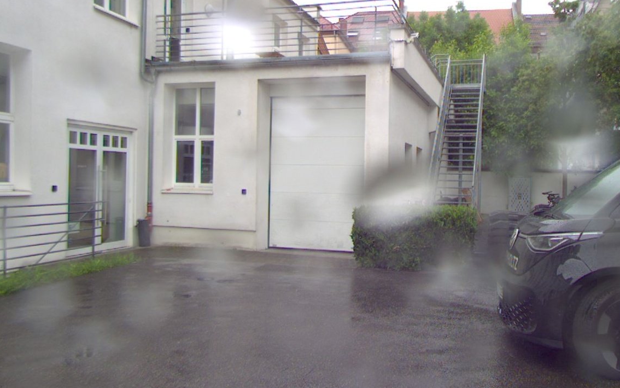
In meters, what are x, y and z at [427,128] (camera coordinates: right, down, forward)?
(3.63, -1.96, 16.35)

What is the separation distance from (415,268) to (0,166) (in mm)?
7450

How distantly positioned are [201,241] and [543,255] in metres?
9.20

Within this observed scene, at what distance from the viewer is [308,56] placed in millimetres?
11282

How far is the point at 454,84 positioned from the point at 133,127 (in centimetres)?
1078

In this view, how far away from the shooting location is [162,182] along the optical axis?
1287cm

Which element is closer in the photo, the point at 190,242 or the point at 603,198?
the point at 603,198

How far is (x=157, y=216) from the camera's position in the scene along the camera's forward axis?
12.8 metres

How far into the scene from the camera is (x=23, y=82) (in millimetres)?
9842

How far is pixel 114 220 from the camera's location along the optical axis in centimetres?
1266

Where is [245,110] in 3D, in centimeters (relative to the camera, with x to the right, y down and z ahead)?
(-141, -177, 1193)

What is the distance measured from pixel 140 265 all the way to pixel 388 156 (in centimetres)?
618

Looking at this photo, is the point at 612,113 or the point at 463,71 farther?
the point at 463,71

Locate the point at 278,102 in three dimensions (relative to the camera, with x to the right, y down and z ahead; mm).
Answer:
(-711, -2037, 12430)

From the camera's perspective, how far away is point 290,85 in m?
12.2

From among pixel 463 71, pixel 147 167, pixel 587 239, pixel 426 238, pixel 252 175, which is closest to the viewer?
pixel 587 239

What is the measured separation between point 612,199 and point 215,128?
932 cm

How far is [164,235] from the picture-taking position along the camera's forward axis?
12.7 metres

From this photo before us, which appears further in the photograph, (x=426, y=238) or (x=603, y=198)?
(x=426, y=238)

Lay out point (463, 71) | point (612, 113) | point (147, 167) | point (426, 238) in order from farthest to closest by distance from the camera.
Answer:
1. point (463, 71)
2. point (612, 113)
3. point (147, 167)
4. point (426, 238)

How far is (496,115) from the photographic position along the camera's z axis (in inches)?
804

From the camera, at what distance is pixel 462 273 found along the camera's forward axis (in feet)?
28.6

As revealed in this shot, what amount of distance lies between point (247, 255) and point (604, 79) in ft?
36.2
